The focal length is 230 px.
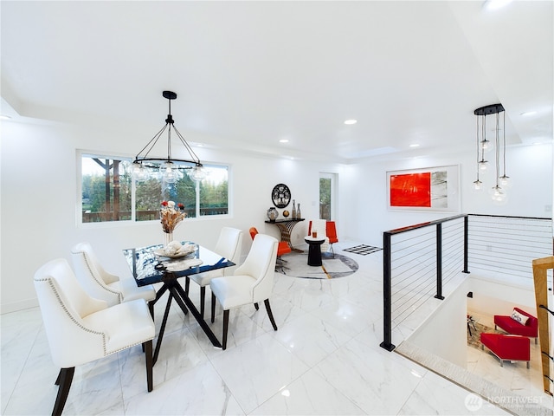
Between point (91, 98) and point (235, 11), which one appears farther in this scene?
point (91, 98)

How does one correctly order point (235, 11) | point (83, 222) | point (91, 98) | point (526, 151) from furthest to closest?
point (526, 151) > point (83, 222) > point (91, 98) > point (235, 11)

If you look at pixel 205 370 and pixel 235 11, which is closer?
pixel 235 11

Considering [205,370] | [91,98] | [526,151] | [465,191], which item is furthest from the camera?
[465,191]

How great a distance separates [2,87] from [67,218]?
1.69m

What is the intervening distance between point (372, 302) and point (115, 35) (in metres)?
3.68

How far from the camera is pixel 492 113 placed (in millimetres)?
2822

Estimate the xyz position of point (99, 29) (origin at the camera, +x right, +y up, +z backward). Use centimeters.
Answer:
(-115, 115, -149)

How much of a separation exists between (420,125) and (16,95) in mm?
5020

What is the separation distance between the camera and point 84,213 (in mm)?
3412

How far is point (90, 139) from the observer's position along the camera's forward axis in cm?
333

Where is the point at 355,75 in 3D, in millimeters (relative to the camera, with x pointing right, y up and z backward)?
(703, 1184, -2066)

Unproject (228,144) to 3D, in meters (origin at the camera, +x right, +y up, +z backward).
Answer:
(-0.89, 1.18, -4.29)

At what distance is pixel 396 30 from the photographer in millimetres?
1502

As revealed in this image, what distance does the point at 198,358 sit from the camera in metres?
2.00

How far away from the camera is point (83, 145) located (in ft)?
10.8

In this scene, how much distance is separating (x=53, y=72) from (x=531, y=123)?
517 cm

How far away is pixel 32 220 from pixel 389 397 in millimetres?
4339

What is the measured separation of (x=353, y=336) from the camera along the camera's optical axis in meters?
2.30

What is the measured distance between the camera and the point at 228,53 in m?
1.75

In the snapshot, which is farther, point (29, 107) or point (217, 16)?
point (29, 107)

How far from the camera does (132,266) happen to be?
220cm

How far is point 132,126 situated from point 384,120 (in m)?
3.64
